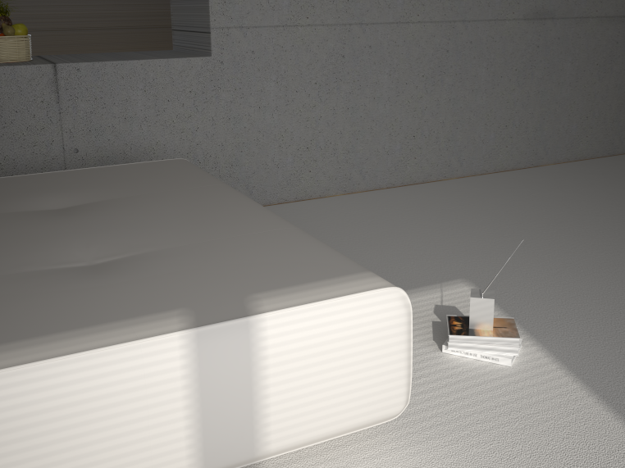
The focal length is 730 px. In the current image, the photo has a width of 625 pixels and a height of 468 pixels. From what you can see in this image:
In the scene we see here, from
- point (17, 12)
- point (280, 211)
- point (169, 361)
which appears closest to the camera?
point (169, 361)

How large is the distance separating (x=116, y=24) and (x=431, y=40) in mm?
4323

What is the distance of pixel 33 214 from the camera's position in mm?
2931

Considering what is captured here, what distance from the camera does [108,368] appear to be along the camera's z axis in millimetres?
1768

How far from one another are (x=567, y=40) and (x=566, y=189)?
136 centimetres

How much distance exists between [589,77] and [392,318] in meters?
4.62

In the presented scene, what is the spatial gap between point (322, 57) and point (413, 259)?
5.57 feet

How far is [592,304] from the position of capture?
3.26 m

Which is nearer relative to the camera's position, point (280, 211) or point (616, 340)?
point (616, 340)

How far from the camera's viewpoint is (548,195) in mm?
5055

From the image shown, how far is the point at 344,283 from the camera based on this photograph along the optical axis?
2141 mm

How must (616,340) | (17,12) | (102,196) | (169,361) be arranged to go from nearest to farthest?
(169,361), (616,340), (102,196), (17,12)

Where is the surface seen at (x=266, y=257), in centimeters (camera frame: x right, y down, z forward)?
(-15, 8, 237)

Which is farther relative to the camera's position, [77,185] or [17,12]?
[17,12]

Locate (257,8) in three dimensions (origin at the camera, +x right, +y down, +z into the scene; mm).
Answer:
(-347, -1432, 4524)

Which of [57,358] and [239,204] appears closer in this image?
[57,358]

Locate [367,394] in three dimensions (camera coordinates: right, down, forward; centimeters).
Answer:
(16, 47, 214)

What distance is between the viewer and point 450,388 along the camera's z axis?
102 inches

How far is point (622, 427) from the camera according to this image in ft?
7.68

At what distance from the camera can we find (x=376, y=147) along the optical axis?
5196 millimetres

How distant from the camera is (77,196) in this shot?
10.4 ft

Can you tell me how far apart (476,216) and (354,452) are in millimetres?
2637

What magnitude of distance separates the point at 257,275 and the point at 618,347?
1539 millimetres
